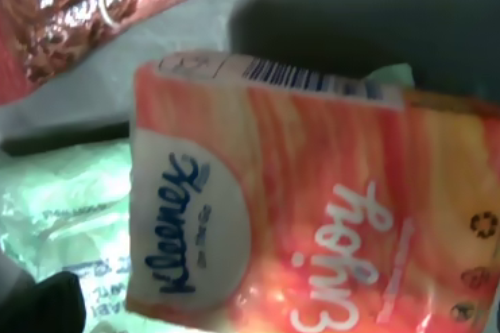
If the robot picked up the orange kleenex tissue pack at (324, 210), it would carry it to the pale green pack at (55, 224) by moving it to the left in the frame.
the depth move for the orange kleenex tissue pack at (324, 210) to reach the pale green pack at (55, 224), relative to the camera, is farther
